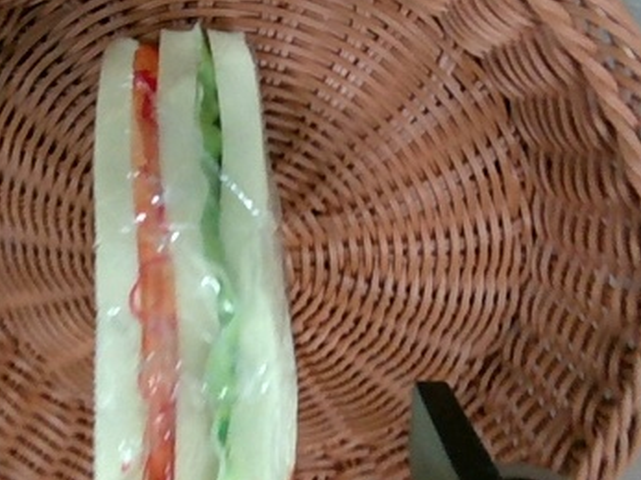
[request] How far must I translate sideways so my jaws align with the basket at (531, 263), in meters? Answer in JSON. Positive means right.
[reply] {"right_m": 0.108}
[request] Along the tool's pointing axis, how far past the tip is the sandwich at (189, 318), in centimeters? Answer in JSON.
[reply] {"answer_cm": 2.8}
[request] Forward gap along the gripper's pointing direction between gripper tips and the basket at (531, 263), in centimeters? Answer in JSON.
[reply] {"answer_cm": 9.0}
